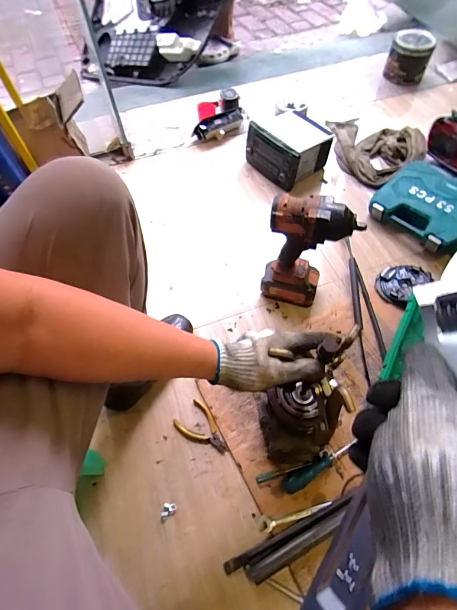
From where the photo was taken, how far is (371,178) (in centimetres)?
106.0

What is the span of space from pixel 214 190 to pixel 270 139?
0.22 m

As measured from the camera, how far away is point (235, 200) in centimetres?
108.6

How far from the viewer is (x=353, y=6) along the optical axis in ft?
6.95

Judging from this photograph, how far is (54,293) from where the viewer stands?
318 millimetres

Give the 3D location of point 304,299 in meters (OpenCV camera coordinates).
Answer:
(0.179, -0.012, 0.815)

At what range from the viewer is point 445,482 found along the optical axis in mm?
134

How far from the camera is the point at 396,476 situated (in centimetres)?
14.7

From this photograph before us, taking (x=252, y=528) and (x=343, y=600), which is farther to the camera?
(x=252, y=528)

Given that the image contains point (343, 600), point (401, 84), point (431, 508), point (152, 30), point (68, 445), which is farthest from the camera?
point (152, 30)

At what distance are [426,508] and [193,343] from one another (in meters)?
0.30

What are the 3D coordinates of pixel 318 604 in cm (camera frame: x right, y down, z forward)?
(5.1, 17.1, 19.8)

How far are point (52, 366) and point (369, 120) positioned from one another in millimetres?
1481

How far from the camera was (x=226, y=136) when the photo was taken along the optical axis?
1.25 metres

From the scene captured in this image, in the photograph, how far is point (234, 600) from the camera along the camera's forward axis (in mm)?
560

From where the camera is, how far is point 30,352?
30.9 centimetres

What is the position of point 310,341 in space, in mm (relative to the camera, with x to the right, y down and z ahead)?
(105, 46, 443)

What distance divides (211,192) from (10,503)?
0.96 metres

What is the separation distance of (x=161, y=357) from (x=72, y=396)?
0.344ft

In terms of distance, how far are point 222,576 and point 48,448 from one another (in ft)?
1.41

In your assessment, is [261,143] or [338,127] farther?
[338,127]

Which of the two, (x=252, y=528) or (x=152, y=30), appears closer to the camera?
(x=252, y=528)

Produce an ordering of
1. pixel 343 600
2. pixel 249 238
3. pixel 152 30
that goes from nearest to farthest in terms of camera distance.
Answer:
pixel 343 600 → pixel 249 238 → pixel 152 30
